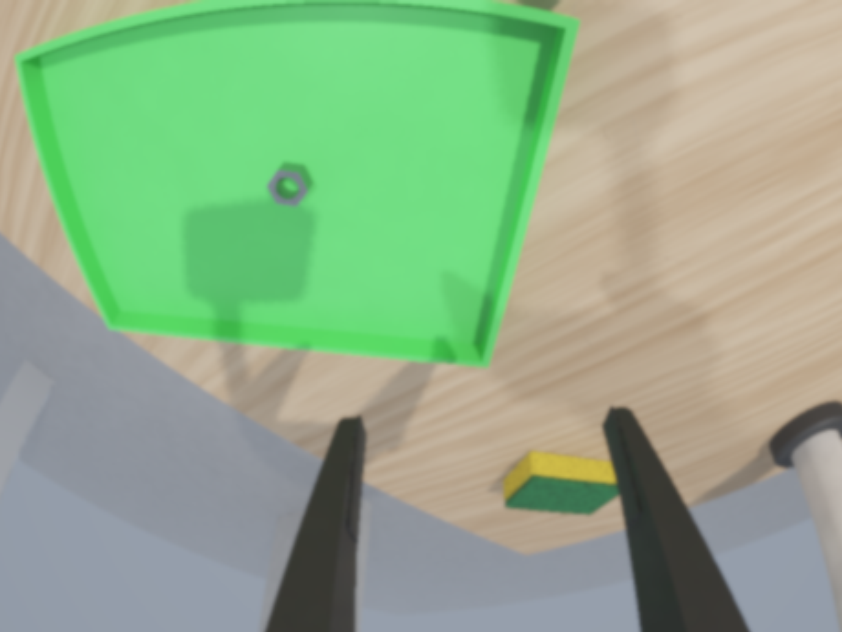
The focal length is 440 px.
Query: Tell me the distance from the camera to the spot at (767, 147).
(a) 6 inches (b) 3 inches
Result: (a)
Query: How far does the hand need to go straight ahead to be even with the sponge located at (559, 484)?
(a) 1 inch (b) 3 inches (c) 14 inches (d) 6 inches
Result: (b)
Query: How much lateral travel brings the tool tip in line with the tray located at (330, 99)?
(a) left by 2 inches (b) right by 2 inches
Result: (a)
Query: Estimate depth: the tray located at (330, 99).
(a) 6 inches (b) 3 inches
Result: (a)
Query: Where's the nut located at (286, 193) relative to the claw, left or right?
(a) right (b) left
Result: (b)
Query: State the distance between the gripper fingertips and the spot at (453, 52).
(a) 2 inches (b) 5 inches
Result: (b)
